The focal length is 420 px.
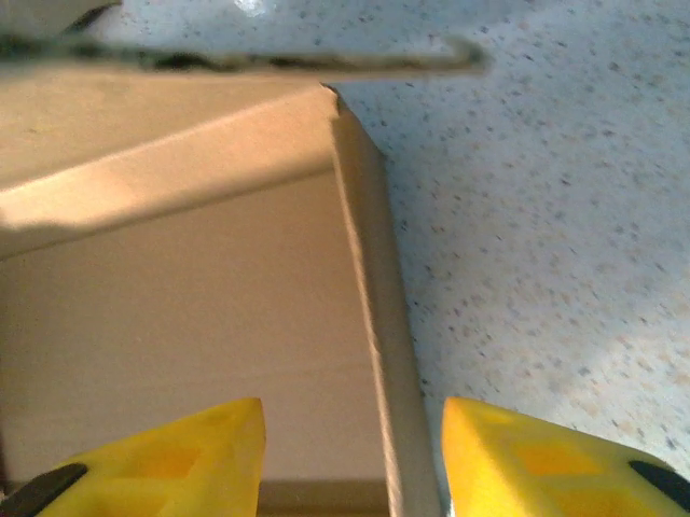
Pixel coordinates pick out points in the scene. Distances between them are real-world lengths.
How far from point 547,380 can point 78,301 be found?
0.244 meters

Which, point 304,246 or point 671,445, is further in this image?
point 304,246

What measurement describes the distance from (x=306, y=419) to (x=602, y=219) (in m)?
0.148

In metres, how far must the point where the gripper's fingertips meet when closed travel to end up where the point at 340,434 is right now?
0.103

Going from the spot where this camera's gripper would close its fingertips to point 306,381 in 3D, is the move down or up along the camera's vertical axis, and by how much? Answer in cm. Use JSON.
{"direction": "down", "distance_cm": 2.0}

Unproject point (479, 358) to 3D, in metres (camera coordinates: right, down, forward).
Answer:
(0.053, 0.038, 0.169)

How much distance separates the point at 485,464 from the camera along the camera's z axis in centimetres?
6.3

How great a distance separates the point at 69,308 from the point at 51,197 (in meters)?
0.072

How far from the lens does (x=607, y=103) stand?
0.155 meters

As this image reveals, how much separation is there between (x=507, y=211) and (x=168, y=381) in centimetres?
18.3

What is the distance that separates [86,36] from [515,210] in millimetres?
279

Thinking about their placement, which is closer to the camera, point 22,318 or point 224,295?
point 224,295

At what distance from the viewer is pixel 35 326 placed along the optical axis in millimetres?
252

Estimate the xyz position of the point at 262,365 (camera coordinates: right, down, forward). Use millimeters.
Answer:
(-40, 49, 201)

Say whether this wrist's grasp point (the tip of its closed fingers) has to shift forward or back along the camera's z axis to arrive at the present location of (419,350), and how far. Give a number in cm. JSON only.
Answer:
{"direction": "forward", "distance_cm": 8.6}

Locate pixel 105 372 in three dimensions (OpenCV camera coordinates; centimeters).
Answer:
(-13.4, 6.1, 23.2)

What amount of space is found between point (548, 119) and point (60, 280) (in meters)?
0.266

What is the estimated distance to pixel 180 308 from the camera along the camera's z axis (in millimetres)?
216

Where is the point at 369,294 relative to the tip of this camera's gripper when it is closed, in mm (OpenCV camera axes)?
(6, -25, 40)

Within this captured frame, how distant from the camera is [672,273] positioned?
14.6 cm

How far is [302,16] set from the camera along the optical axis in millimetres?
205

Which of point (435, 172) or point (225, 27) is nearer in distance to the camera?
point (435, 172)

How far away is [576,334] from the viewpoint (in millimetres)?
156

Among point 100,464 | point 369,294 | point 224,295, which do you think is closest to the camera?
point 100,464

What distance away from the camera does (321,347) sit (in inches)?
7.52

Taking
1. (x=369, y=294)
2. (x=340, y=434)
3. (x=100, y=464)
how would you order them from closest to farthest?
1. (x=100, y=464)
2. (x=369, y=294)
3. (x=340, y=434)

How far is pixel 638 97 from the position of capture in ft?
0.495
